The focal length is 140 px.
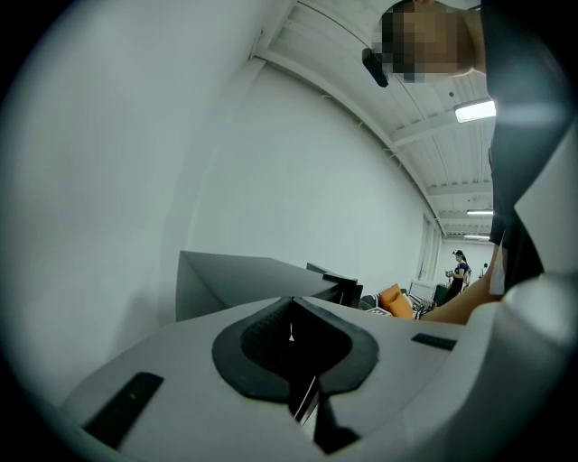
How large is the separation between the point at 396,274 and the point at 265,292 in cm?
228.7

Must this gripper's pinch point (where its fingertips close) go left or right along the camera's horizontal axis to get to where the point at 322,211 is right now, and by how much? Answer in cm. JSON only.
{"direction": "right", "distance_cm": 26.5}

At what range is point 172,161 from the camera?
603 mm

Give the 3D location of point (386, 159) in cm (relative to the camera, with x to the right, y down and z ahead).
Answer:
(131.5, -96.9, 151.1)

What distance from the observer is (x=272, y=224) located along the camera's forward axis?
0.928 metres

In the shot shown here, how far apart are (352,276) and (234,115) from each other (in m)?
1.735

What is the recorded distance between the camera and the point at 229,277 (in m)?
0.234

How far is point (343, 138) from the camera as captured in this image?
119.2cm

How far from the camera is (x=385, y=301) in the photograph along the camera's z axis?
131.6 cm

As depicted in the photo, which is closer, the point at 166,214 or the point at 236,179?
the point at 166,214

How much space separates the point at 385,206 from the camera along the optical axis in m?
1.481

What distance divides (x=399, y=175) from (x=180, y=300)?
8.529ft

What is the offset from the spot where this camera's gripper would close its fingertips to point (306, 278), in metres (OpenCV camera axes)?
(0.036, 0.074, 0.235)

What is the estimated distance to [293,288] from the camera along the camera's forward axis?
24.6cm

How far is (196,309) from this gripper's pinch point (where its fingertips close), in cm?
21.0

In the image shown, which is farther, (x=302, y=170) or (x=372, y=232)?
(x=372, y=232)

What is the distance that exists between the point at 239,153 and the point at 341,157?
3.059ft

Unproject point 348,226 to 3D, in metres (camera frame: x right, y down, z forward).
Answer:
(0.548, -0.037, 1.218)

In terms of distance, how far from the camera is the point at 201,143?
68.9cm

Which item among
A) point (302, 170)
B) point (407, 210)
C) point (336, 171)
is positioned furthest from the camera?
point (407, 210)

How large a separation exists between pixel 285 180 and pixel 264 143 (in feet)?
1.022

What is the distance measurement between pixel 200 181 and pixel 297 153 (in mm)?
733

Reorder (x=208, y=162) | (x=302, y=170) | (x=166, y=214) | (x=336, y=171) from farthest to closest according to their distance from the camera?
(x=336, y=171) → (x=302, y=170) → (x=208, y=162) → (x=166, y=214)

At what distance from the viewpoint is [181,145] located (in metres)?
0.618

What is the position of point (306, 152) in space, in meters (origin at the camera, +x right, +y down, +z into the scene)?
(0.138, -0.631, 1.023)

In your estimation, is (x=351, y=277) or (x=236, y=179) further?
(x=351, y=277)

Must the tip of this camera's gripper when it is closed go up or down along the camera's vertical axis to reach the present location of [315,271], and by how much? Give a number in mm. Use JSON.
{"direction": "down", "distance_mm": 143}
